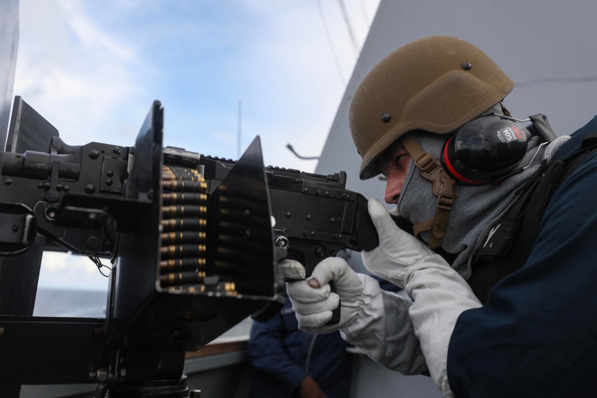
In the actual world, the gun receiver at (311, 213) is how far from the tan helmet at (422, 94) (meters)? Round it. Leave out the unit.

0.3

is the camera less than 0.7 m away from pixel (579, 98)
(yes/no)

no

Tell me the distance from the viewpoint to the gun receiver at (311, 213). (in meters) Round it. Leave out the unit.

1.4

